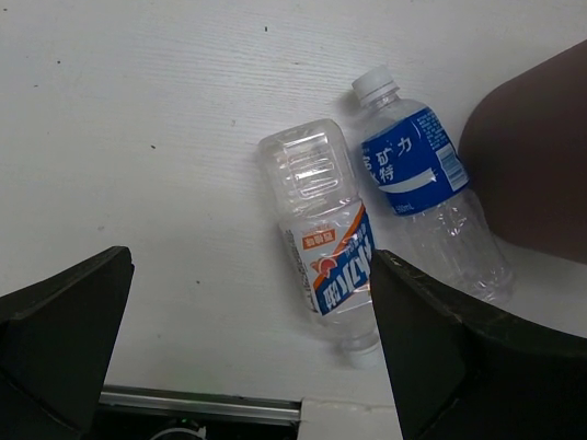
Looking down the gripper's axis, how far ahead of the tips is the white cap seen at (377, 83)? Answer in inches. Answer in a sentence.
In the pointing direction, the distance still to close between the jaws and the white cap seen at (377, 83) is 8.1 inches.
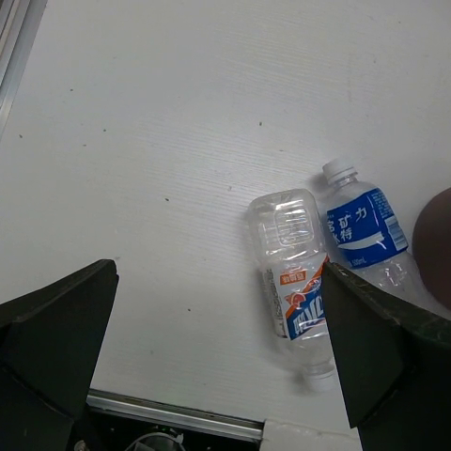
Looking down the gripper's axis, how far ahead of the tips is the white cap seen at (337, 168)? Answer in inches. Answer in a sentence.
In the pointing direction, the distance still to close between the jaws and the white cap seen at (337, 168) is 8.3 inches.
